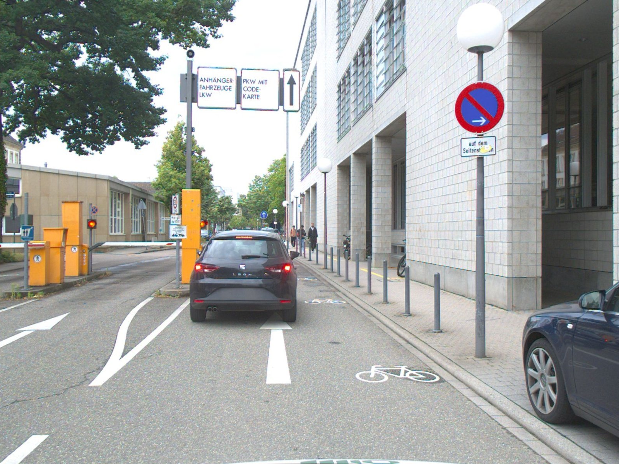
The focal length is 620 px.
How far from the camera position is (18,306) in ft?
40.0

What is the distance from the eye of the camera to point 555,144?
54.4ft

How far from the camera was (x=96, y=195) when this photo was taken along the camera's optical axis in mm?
43102

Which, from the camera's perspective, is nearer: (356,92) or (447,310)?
(447,310)

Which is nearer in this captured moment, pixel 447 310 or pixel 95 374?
pixel 95 374

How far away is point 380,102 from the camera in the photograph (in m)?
22.5

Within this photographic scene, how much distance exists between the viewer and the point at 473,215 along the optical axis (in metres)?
12.9

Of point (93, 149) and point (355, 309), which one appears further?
point (93, 149)

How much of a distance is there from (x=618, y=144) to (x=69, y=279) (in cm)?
1389

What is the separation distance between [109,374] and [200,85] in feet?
37.0

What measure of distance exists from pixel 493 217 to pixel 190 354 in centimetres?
673

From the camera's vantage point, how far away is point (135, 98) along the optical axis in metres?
26.8

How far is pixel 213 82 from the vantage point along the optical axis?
54.4 ft

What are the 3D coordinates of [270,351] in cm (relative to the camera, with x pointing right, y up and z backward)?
(-49, -142, -781)

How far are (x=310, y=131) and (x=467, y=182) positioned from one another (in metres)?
37.7

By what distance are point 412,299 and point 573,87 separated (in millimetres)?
6488

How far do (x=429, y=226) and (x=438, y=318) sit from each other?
6.05 meters

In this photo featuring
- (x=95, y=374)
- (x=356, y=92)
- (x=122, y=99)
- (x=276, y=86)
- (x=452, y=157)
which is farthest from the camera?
(x=356, y=92)

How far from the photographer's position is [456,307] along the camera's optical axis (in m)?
11.6

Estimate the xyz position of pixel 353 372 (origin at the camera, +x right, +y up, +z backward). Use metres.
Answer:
(0.48, -1.44, -6.74)

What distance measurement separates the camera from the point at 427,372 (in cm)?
687

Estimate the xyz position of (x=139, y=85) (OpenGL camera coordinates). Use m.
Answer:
(-7.25, 5.96, -26.74)

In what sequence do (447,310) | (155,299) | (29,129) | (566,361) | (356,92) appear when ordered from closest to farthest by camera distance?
(566,361) < (447,310) < (155,299) < (356,92) < (29,129)
